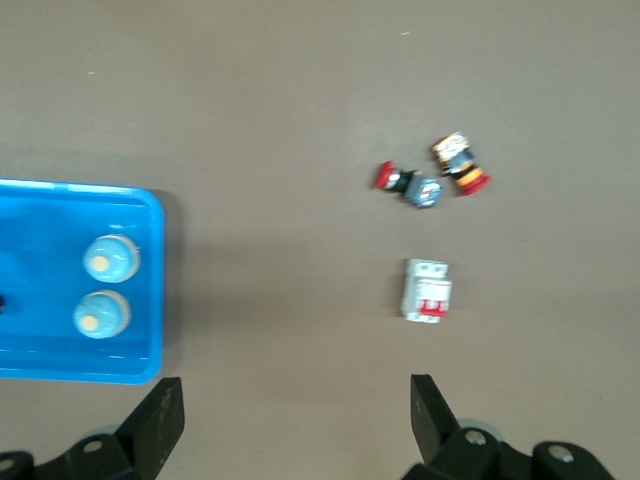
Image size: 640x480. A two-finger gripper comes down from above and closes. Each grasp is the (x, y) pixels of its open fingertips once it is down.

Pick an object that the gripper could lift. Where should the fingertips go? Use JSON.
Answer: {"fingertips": [[89, 285], [123, 338]]}

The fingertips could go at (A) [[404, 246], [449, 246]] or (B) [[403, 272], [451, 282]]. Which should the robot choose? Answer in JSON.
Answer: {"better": "B", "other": "misses"}

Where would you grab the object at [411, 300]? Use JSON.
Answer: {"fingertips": [[393, 288], [457, 295]]}

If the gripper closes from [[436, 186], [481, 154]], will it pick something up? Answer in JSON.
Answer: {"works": false, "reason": "blocked"}

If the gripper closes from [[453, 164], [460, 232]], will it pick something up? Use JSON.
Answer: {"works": false, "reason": "finger_hits_object"}

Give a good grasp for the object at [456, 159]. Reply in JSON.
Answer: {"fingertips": [[439, 136], [474, 194]]}

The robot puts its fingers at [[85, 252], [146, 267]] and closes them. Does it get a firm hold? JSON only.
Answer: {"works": true}

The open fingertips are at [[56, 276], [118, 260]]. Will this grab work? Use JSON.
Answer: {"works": false, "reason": "finger_hits_object"}

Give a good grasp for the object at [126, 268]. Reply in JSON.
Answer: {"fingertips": [[105, 228], [127, 287]]}

